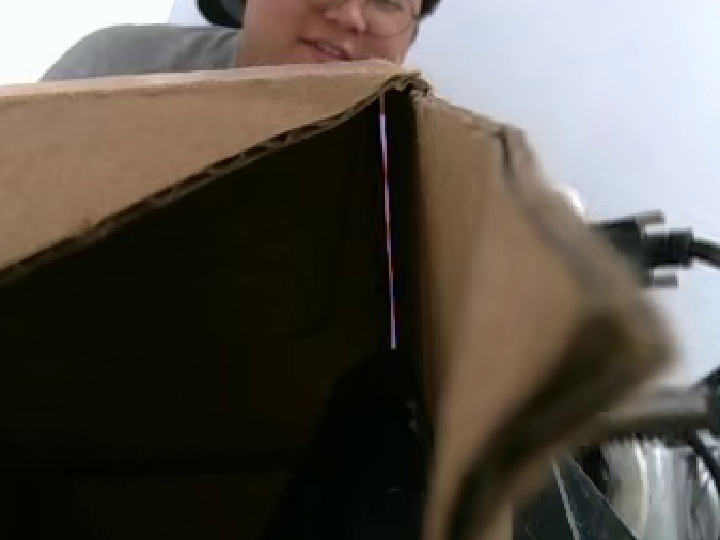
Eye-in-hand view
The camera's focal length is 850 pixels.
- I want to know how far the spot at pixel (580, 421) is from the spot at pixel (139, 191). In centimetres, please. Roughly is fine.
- Approx. 3 centimetres.
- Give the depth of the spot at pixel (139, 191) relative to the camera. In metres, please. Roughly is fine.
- Approx. 0.06 metres.
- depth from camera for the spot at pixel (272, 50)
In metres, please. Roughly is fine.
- Approx. 0.94 metres.
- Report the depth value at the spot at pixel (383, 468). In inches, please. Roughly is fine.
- Approx. 3 inches.
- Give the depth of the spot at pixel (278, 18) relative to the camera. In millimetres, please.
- Approx. 933 millimetres.
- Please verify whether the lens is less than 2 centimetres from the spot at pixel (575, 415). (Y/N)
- N.
